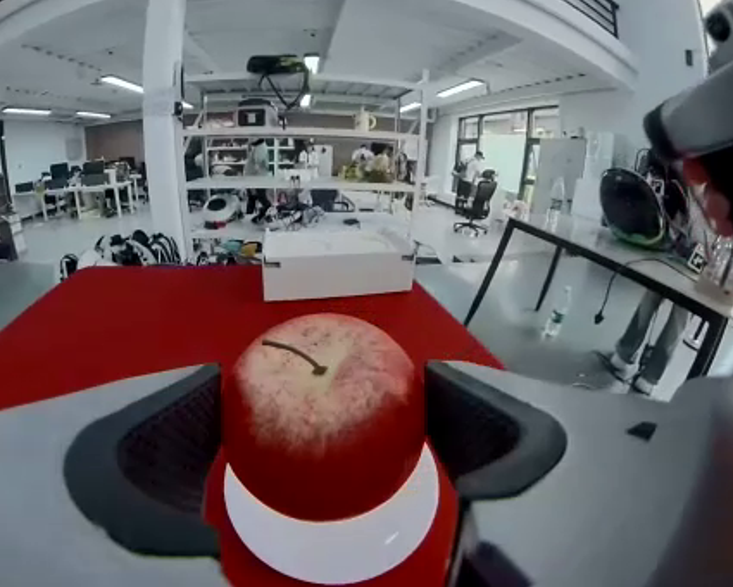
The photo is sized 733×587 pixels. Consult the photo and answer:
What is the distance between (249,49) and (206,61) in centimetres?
81.0

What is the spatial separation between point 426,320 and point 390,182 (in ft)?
6.531

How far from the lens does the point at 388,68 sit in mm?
3375

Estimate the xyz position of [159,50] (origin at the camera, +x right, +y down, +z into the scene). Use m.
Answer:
(-1.446, -1.683, 0.973)

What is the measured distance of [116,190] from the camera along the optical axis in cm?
345.8

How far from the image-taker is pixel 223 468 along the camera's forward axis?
0.174 meters

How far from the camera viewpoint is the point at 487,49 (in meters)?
2.340

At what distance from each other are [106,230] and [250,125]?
3.724 metres

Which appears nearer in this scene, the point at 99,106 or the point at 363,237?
the point at 363,237

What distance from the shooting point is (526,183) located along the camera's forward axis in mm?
4818

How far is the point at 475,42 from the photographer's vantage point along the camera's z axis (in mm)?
2302

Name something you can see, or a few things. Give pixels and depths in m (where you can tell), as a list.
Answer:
- small white plate (333, 537)
- red apple (321, 394)
- white box (337, 261): 0.393 m

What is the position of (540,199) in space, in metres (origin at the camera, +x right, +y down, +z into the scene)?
(3.027, -1.459, 3.933)

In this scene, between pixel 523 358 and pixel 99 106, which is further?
pixel 99 106

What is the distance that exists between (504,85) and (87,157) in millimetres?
9498

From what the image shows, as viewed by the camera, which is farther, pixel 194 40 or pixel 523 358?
pixel 194 40

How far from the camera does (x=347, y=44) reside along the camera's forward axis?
2.457 meters

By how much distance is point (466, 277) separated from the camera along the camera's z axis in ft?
7.831
